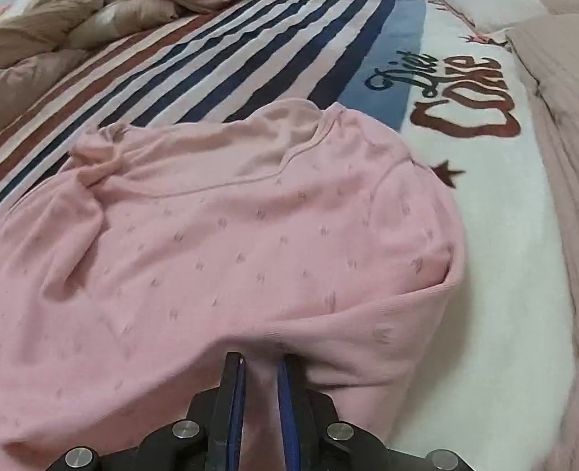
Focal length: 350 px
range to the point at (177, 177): 0.250 meters.
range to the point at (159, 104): 0.388 meters.
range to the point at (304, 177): 0.221 meters.
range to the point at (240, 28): 0.595 meters.
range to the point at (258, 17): 0.641 meters.
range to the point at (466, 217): 0.191 meters.
